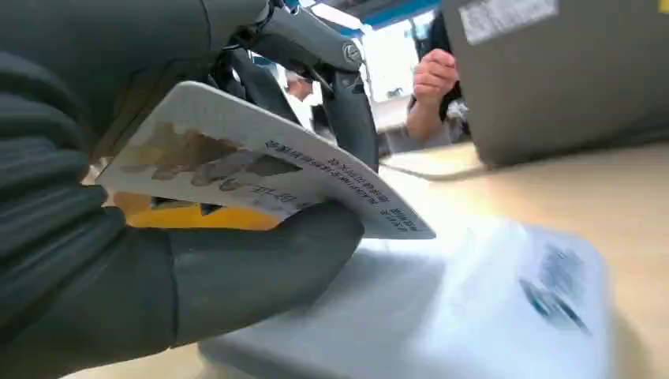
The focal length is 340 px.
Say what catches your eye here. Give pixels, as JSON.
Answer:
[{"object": "card", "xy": [261, 169]}]

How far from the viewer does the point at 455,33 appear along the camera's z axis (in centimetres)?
29.0
